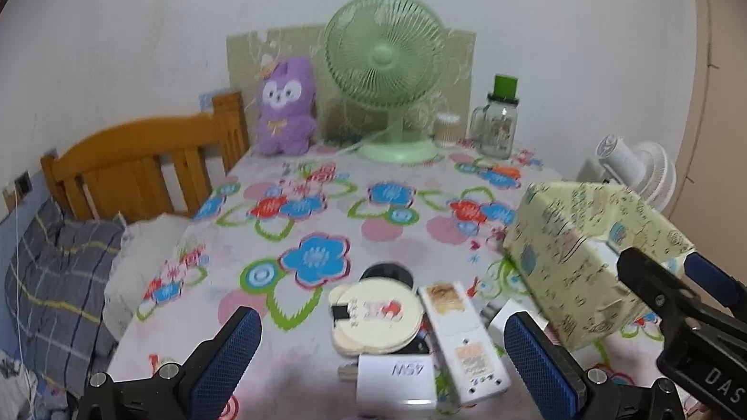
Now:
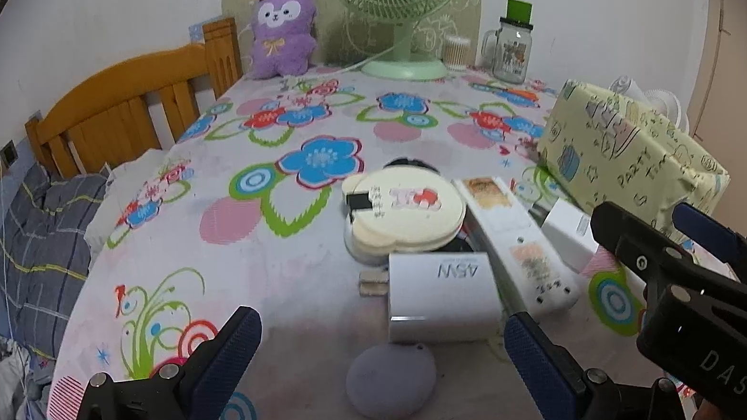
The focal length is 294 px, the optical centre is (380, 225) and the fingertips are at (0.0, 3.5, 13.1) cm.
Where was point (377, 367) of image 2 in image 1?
out of view
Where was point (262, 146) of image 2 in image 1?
[266, 239]
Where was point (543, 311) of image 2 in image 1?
[474, 399]
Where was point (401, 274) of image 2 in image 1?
[365, 372]
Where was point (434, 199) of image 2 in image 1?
[398, 310]
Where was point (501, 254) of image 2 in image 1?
[446, 354]
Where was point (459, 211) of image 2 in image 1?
[415, 321]
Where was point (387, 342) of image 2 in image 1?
[356, 415]
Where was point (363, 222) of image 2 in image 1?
[342, 330]
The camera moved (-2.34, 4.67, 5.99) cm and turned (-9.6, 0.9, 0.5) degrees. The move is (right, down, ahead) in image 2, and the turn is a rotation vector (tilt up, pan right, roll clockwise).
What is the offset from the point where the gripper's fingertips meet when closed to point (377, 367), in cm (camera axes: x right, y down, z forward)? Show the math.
Match in image 1: out of view, so can't triangulate
Depth by eye ≈ 13.1 cm
Right of the camera ≈ -0.2 cm
Down from the camera ≈ 6.9 cm
From the fingertips = (right, down, depth) - fingertips = (-0.2, 6.9, 13.1) - (0.0, 3.5, 13.1) = (-0.2, 3.4, 0.0) cm
Is that point where the fingertips would close? no
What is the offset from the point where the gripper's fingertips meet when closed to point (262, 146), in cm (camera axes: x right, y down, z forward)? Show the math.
Match in image 1: (266, 239)
Lens distortion: too large to triangulate
Depth by eye ≈ 29.7 cm
Right of the camera ≈ -13.1 cm
Down from the camera ≈ -8.7 cm
From the fingertips = (right, down, depth) - fingertips = (-13.1, -8.7, 29.7) - (0.0, 3.5, 13.1) = (-13.1, -12.2, 16.6) cm
Is that point where the fingertips would close? no
